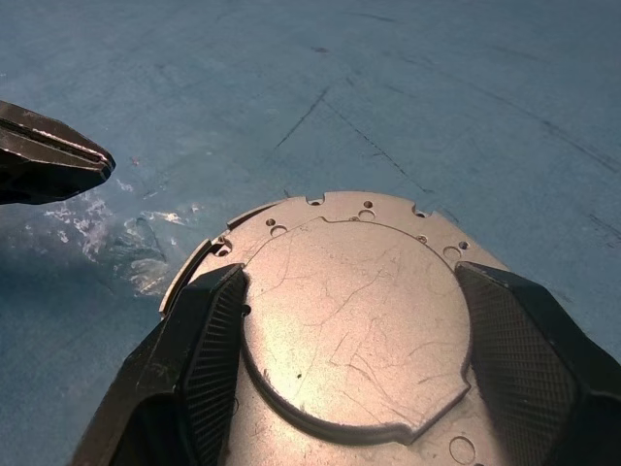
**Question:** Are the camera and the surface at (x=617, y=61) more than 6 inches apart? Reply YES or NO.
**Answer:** YES

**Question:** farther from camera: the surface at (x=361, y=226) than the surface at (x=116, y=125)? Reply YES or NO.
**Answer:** NO

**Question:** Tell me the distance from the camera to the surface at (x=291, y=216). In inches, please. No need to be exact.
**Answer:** about 5 inches

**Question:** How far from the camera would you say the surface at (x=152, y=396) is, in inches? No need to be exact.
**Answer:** about 2 inches

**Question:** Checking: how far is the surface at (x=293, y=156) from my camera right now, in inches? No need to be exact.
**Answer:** about 8 inches

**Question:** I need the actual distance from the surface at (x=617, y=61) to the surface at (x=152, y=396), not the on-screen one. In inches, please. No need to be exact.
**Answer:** about 13 inches

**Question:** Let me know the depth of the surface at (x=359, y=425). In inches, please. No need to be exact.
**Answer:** about 3 inches

